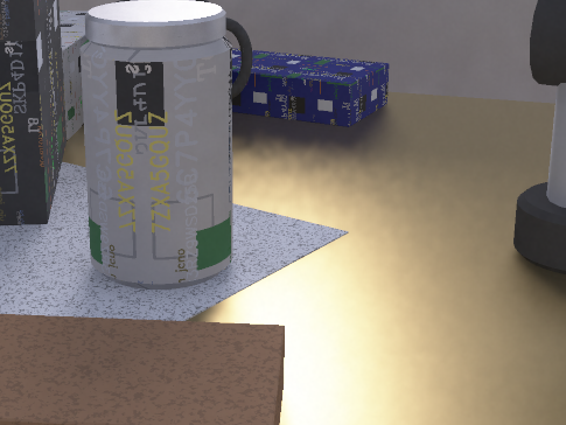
Q1. nearer the camera? the spot at pixel <50, 361> or the box at <311, 88>
A1. spot at pixel <50, 361>

Q2. nearer the camera? the spot at pixel <431, 81> or the spot at pixel <11, 19>
A2. spot at pixel <11, 19>

Q3. nearer the camera? the spot at pixel <244, 356> or the spot at pixel <25, 182>
A3. spot at pixel <244, 356>

Q4. Depth of the spot at pixel <159, 382> from the viewer? (Unit: cm) Round it.
A4. 46

Q5. At what distance from the camera does the spot at pixel <183, 326> appear? (Unit: cm) Round it.
A5. 51

